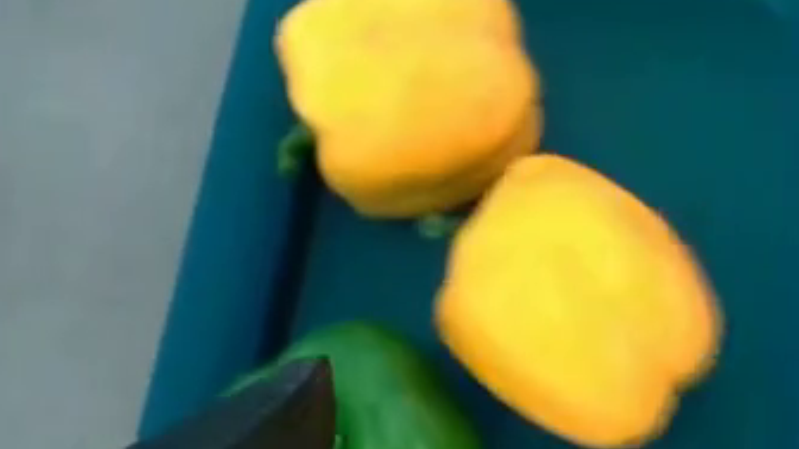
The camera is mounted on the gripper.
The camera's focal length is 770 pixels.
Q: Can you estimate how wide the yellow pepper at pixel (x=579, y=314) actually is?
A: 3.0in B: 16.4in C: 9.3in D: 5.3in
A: A
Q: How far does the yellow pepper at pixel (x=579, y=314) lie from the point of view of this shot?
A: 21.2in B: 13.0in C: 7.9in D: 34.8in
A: C
